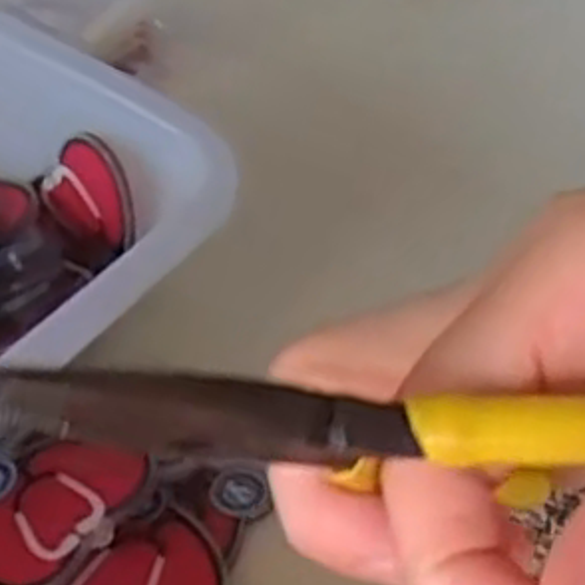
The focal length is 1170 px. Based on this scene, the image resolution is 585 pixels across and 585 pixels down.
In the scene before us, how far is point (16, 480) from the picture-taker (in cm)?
33.4

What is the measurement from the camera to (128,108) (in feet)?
1.26

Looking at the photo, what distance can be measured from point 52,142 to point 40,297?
70 mm

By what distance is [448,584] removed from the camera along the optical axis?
15.1 centimetres

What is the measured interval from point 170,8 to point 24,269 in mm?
213

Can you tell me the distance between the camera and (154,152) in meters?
0.38

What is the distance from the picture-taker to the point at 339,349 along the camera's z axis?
182 millimetres

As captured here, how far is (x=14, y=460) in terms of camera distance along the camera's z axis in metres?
0.34

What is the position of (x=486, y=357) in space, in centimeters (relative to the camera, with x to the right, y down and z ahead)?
(2.6, 0.9, 15.8)

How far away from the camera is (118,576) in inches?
12.29

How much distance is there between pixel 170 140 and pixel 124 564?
0.14 metres

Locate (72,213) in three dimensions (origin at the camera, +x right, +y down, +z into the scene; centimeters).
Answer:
(-7.3, -2.7, 39.6)

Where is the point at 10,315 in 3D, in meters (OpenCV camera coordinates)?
(-0.081, 0.006, 0.346)

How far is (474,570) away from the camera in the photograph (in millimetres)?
151

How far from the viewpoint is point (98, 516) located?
31.8 centimetres
